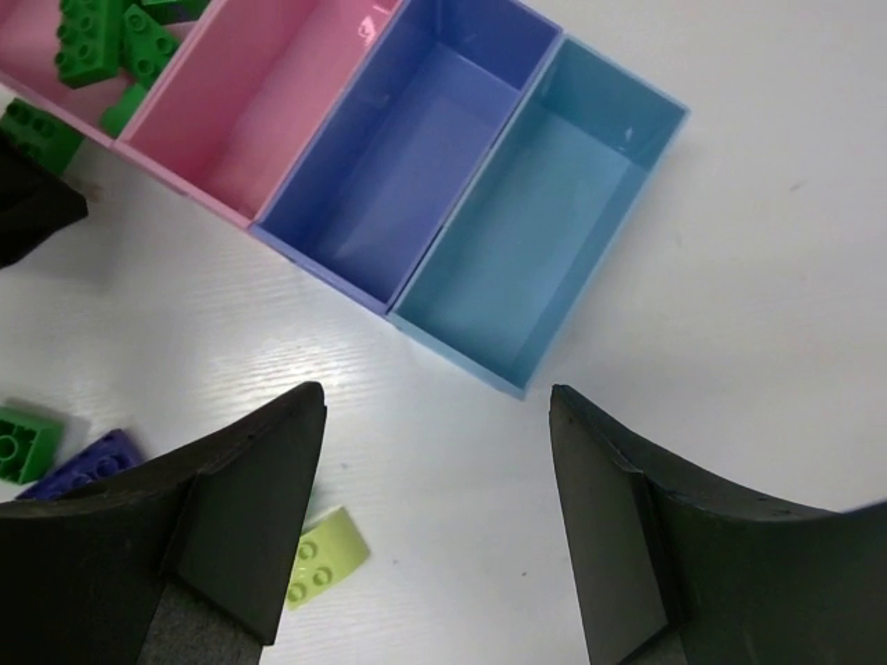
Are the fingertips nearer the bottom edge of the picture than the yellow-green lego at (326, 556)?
no

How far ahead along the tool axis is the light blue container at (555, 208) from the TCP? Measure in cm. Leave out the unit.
18.6

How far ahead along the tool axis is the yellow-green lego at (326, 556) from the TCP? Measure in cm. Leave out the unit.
1.2

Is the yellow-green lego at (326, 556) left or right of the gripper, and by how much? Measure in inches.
left: 2.5

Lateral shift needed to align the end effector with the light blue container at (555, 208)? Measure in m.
right: 0.064

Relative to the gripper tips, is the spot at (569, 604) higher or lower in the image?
lower

